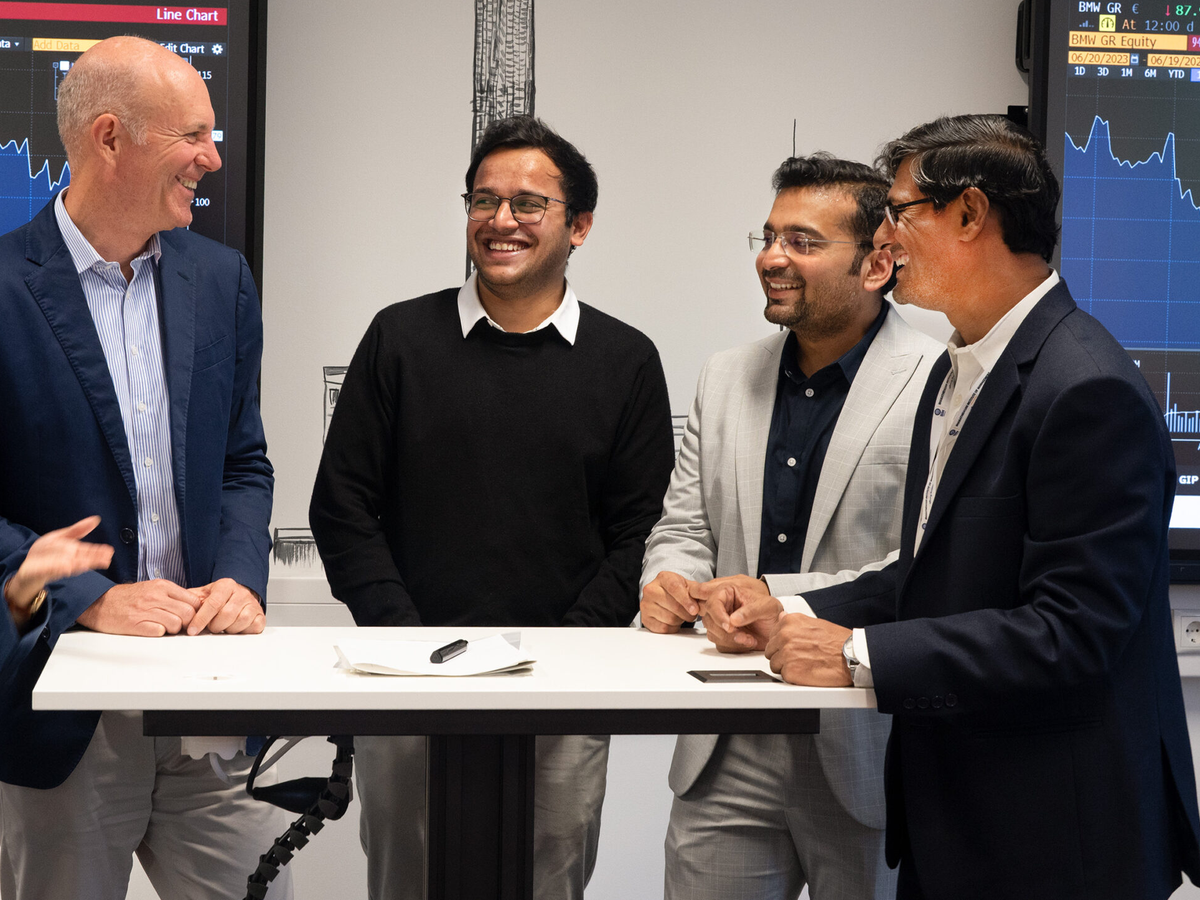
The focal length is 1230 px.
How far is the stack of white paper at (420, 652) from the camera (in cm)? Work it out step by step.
Edge pixels: (340, 660), (526, 653)
Actual span ≈ 27.3 cm
Apparent span = √((526 - 340)² + (660 - 653)²) = 186 px
Depth = focal length · actual span / apparent span = 1230 · 27.3 / 186 = 180.5 cm
